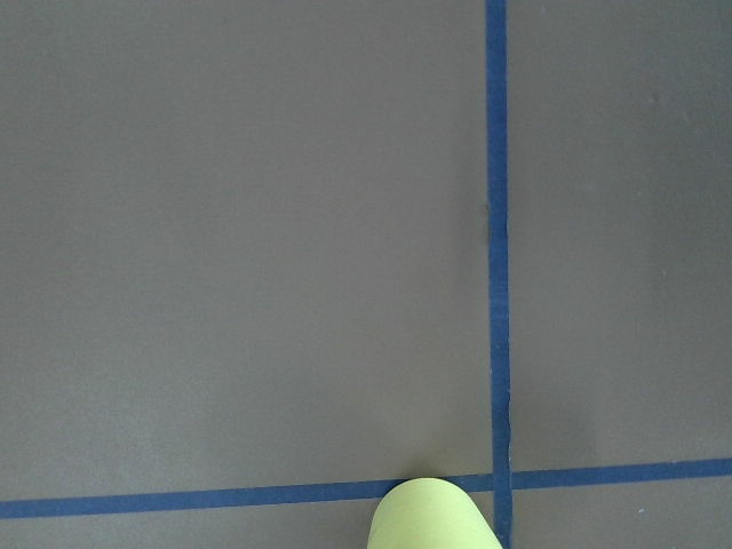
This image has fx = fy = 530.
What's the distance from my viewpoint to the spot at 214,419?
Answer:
282 mm
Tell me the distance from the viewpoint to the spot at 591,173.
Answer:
268 mm
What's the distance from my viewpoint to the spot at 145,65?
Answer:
258 mm
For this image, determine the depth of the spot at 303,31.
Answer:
257 mm
